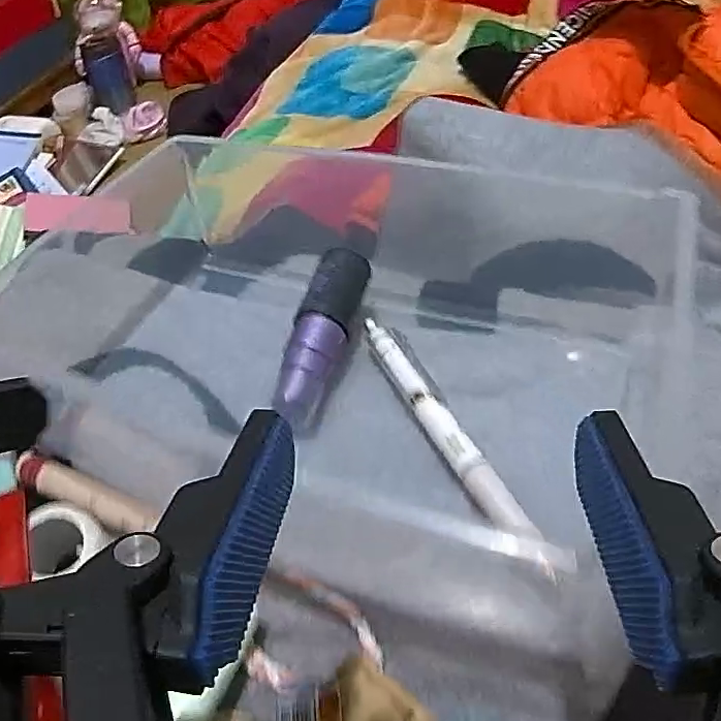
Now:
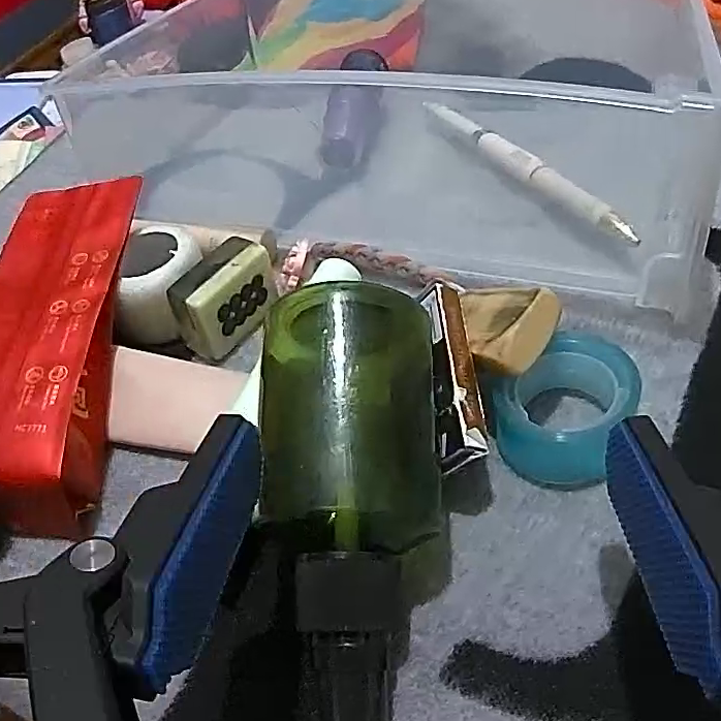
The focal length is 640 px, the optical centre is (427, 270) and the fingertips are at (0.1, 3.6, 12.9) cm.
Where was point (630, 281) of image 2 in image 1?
[546, 616]
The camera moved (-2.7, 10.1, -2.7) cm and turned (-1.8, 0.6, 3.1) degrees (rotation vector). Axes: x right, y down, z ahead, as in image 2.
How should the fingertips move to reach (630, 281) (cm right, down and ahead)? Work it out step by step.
Match in image 1: (546, 616)
Lens distortion: too large to triangulate
Depth ≈ 19.7 cm
Right of the camera ≈ 6.5 cm
Down from the camera ≈ 0.3 cm
Offset = (right, down, depth) - fingertips = (6.5, 0.3, 19.7) - (0.1, 3.6, 12.9) = (6.4, -3.3, 6.8) cm
If I closed now, would that point be between the fingertips? no
